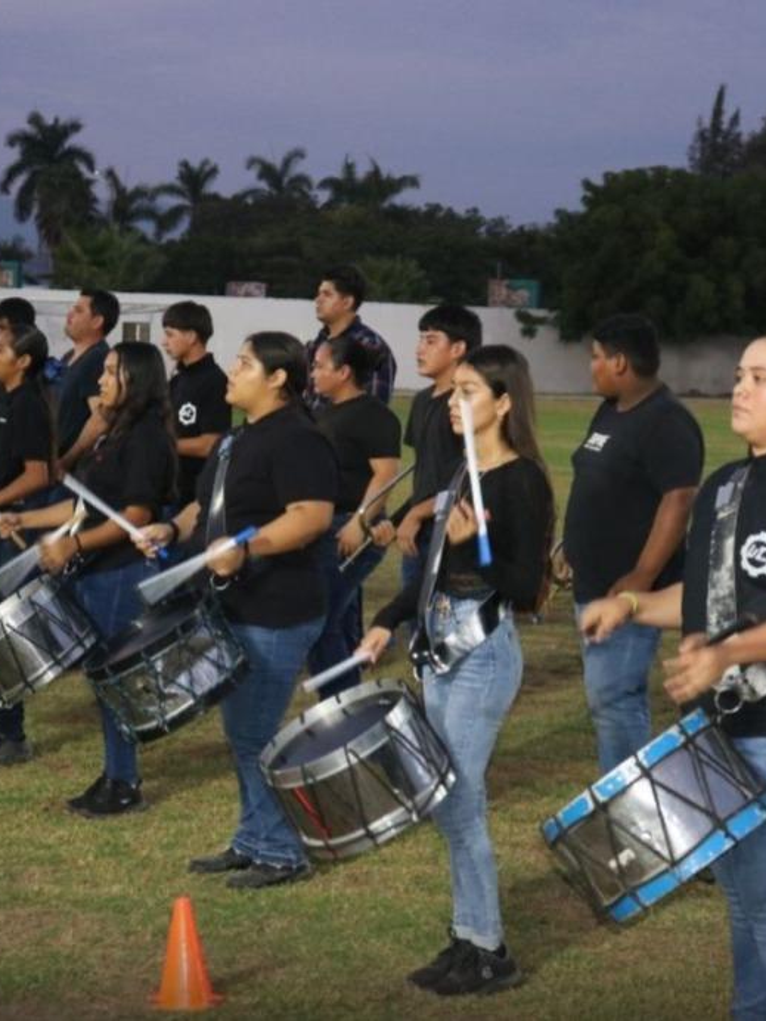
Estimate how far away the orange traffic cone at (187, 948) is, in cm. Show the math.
Edges: (175, 898), (205, 1010)
Actual size: about 33.6 cm
Size in the image = sqrt((205 - 175)^2 + (1010 - 898)^2) = 116 px
Focal length: about 1990 px
Distance from the camera = focal length * actual size / size in the image = 1990 * 33.6 / 116 = 576.4 cm
